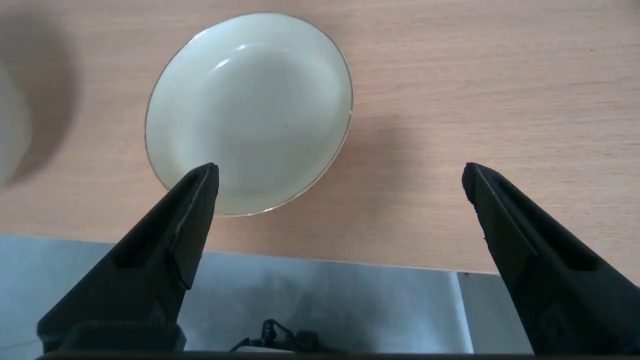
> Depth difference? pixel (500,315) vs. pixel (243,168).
304 millimeters.
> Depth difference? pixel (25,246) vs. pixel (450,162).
409 millimeters.
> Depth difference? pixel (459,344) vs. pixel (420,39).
614 millimeters.
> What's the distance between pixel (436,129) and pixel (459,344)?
832 millimeters.
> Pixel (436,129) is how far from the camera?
196 millimeters.
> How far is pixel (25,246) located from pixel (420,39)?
744 millimeters.
